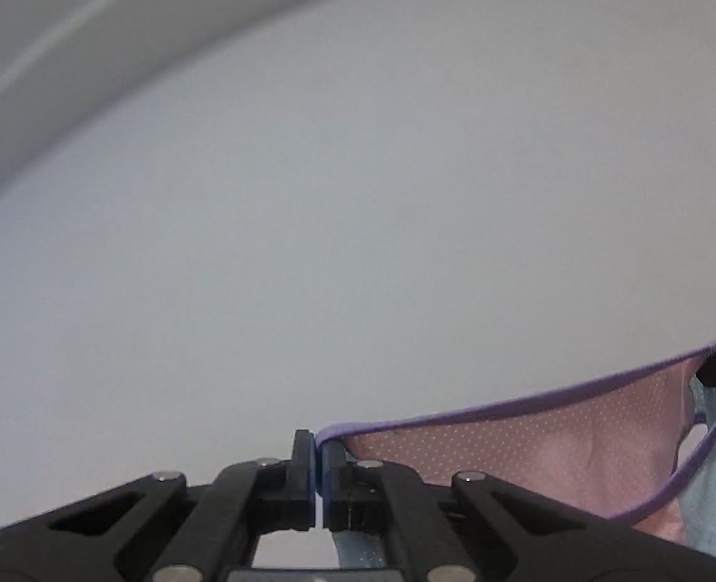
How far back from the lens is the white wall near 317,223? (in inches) 32.4 in.
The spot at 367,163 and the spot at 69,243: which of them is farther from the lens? The spot at 69,243.
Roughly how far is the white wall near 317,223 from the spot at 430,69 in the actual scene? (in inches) 16.6 in.
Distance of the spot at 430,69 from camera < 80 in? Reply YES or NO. YES.
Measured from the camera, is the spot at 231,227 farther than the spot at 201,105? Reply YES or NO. NO.
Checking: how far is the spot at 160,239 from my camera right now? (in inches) 36.3 in.
